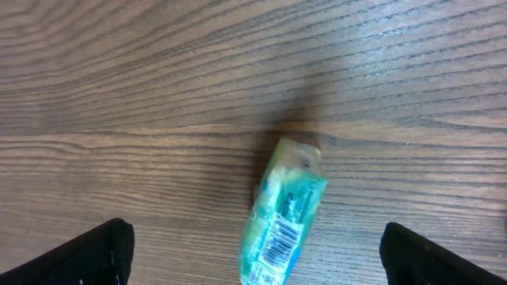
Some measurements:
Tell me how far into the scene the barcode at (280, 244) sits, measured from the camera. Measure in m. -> 0.131 metres
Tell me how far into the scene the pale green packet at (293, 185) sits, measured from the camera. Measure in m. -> 0.120 metres
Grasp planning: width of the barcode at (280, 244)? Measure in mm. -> 15 millimetres
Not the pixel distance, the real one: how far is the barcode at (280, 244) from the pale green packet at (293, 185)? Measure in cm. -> 3.4 centimetres
